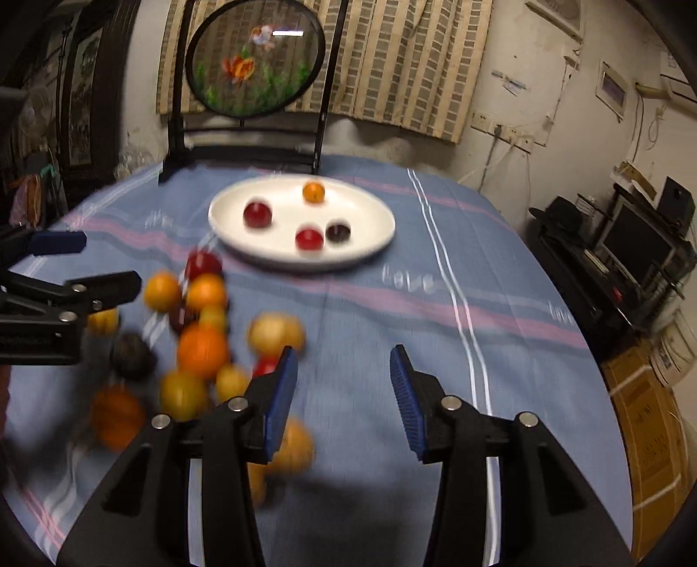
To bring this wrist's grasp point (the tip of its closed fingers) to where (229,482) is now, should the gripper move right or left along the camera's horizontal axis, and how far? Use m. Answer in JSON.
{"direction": "left", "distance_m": 0.028}

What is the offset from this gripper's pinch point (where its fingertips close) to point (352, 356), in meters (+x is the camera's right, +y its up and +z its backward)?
(0.005, -0.023, -0.089)

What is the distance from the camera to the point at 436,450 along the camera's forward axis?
2.44 inches

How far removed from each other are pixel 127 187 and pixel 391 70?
3.159 ft

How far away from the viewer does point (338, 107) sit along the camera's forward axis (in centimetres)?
94.4

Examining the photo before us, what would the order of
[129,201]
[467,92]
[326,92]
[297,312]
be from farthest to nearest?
[467,92] → [326,92] → [129,201] → [297,312]

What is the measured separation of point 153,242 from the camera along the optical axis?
0.929 ft

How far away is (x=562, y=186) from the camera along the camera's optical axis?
3.227ft

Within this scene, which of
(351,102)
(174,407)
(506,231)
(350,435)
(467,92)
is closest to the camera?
(174,407)

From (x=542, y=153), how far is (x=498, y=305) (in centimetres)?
119.5

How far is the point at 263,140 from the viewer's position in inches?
42.25

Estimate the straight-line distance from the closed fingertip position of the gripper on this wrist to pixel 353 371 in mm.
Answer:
85

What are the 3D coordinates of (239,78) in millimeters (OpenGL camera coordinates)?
(-214, 418, -393)

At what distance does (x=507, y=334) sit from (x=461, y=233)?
8.68 inches

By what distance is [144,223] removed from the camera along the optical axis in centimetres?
31.8

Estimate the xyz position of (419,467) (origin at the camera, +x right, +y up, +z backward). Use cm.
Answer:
(5.1, -12.7, -14.9)

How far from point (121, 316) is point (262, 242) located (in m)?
0.191

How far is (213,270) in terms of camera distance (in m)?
0.239

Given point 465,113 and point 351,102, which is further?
point 351,102

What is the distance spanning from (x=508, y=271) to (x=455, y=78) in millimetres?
886

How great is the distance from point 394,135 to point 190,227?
0.987 metres

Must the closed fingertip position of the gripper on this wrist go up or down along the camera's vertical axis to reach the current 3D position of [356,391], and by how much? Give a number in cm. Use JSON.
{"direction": "down", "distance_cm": 4.4}

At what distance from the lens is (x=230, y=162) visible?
0.508 meters

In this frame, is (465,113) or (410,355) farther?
(465,113)

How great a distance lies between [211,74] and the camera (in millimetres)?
376

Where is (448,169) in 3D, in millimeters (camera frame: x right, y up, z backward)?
(465, 519, -1068)

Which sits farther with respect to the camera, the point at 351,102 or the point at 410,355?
the point at 351,102
